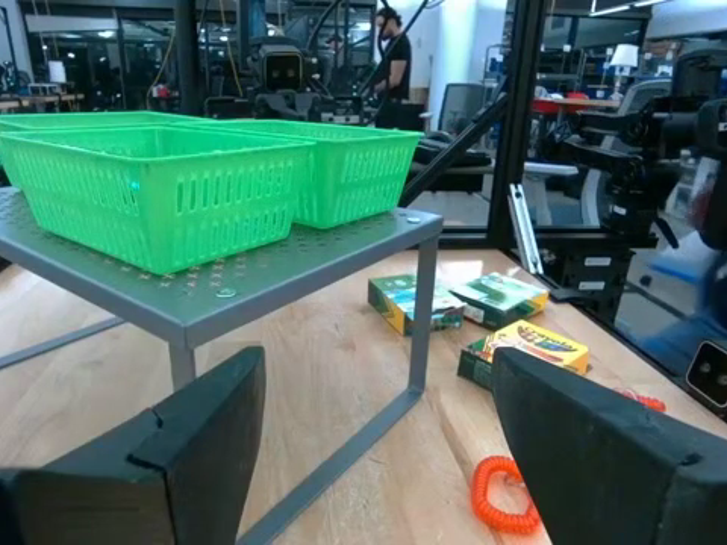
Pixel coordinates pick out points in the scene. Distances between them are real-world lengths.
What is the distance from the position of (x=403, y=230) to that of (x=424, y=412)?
156 millimetres

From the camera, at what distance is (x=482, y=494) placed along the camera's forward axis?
30.6cm

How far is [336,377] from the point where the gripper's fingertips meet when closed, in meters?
0.34

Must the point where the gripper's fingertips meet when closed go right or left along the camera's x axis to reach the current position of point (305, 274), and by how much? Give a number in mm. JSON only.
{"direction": "left", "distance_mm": 34}

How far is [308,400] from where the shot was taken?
40.3 centimetres

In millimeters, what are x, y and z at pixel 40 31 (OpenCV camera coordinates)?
(-2520, -1884, 3667)

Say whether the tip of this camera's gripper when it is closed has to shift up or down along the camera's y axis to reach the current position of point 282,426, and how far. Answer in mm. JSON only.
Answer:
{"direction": "down", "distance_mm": 97}

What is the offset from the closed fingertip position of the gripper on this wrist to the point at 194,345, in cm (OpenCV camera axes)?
(-7.4, 1.0, 8.8)

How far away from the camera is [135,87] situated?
3.88 metres

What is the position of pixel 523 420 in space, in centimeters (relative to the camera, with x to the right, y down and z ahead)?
(3.0, 2.8, 9.4)

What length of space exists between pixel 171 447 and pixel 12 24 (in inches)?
190.99

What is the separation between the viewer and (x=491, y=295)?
0.57m

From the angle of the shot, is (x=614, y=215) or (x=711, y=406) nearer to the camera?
(x=711, y=406)

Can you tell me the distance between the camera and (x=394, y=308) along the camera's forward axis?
0.54 meters

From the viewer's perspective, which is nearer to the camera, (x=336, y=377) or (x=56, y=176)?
(x=56, y=176)

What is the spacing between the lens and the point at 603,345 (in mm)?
516

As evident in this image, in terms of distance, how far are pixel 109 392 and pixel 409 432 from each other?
0.25 metres

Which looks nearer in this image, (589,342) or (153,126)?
(153,126)

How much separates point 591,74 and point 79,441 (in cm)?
414.6

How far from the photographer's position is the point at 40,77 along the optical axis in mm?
3741

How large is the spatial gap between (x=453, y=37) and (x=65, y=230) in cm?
407.4

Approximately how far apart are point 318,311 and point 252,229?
1.004 ft

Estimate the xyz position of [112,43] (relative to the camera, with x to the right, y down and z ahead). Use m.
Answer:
(-1.991, -1.822, 3.775)

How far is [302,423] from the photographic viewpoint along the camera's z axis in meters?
0.38

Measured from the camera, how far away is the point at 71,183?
233 millimetres

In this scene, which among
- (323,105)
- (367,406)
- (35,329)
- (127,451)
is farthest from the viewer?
(323,105)

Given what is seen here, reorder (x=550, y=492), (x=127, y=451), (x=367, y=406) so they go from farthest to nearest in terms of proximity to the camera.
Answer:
1. (x=367, y=406)
2. (x=550, y=492)
3. (x=127, y=451)
